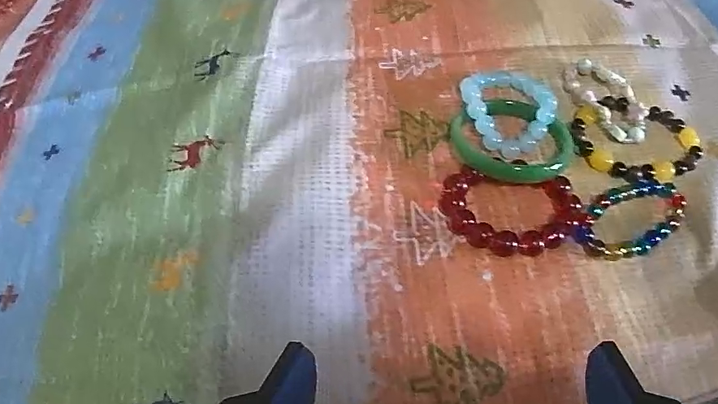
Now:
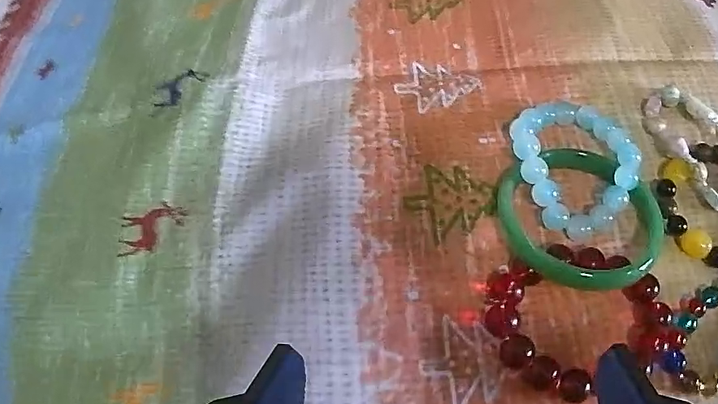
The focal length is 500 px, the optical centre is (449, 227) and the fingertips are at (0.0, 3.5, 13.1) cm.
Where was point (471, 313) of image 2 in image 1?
[431, 202]
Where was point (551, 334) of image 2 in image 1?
[489, 214]
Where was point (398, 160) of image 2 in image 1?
[380, 107]
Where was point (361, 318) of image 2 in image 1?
[352, 201]
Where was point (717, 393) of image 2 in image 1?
[621, 259]
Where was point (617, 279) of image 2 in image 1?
[535, 173]
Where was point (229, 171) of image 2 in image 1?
[258, 114]
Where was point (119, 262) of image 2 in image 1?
[168, 175]
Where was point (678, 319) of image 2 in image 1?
[587, 207]
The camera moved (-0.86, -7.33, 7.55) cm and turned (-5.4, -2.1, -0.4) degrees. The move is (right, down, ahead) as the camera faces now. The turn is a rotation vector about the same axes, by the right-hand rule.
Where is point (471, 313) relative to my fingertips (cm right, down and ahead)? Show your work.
In image 1: (431, 202)
Lens distortion: small
Without the rotation = (431, 202) rotated by (5.4, 2.1, 0.4) degrees = (450, 154)
Parallax in y = 154 − 313 = -159 px
Pixels from centre = 154 − 227 = -73 px
Depth = (focal length × move down − pixels from centre × move ahead) / parallax = (500 × (-7.33) − (-73) × 7.55) / (-159) = (-3665 − (-551.15)) / (-159) = -3113.85 / (-159) = 19.6 cm
Right of the camera = (x − centre x) × depth / focal length = (471 − 449) × 19.6 / 500 = 0.9 cm
Down from the camera = (y − centre y) × depth / focal length = (313 − 227) × 19.6 / 500 = 3.4 cm
Offset = (right, down, depth) − fingertips = (0.9, 3.4, 19.6) − (0.0, 3.5, 13.1) = (0.9, -0.1, 6.5) cm
Would closing now pinch that exact spot? no
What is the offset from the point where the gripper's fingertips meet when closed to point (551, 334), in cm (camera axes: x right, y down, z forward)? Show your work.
In image 1: (489, 214)
Lens distortion: small
Without the rotation = (489, 214) rotated by (5.4, 2.1, 0.4) degrees = (508, 167)
Parallax in y = 167 − 334 = -167 px
Pixels from centre = 167 − 227 = -60 px
Depth = (focal length × move down − pixels from centre × move ahead) / parallax = (500 × (-7.33) − (-60) × 7.55) / (-167) = (-3665 − (-453)) / (-167) = -3212 / (-167) = 19.2 cm
Right of the camera = (x − centre x) × depth / focal length = (551 − 449) × 19.2 / 500 = 3.9 cm
Down from the camera = (y − centre y) × depth / focal length = (334 − 227) × 19.2 / 500 = 4.1 cm
Offset = (right, down, depth) − fingertips = (3.9, 4.1, 19.2) − (0.0, 3.5, 13.1) = (3.9, 0.6, 6.1) cm
Would closing now pinch that exact spot? no
